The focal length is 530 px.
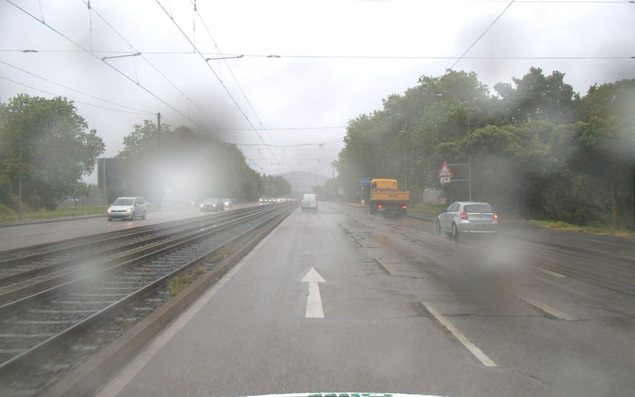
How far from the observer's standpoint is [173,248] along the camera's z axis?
1623 centimetres

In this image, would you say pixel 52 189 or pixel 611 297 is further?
pixel 52 189

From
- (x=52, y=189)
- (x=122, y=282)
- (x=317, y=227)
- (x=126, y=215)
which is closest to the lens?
(x=122, y=282)

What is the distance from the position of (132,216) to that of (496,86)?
32776 millimetres

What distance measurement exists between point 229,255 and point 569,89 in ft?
147

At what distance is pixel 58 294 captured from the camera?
28.8 ft

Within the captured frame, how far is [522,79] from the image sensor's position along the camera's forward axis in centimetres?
4977

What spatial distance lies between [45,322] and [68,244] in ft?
37.9

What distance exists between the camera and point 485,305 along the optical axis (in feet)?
25.0

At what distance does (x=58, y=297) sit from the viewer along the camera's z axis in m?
8.75

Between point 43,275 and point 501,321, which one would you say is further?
point 43,275

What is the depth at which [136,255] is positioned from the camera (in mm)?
14521

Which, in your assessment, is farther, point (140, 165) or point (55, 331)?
point (140, 165)

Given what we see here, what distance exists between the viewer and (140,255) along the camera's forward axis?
48.1 ft

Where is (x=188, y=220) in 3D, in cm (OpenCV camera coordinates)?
(-880, 160, 3507)

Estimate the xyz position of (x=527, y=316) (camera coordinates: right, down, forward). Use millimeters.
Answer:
(2637, 1485, 6890)

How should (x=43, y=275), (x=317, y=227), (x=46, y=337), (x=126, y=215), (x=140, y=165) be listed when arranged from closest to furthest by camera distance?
(x=46, y=337), (x=43, y=275), (x=317, y=227), (x=126, y=215), (x=140, y=165)

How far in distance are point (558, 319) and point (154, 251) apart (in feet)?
40.2

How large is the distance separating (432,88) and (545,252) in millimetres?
52558

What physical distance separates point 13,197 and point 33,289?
46.2 meters

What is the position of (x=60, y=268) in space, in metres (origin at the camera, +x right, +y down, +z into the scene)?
(-5.89, 1.56, 11.98)

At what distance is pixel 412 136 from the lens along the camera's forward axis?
2304 inches

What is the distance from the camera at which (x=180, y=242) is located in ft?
63.4
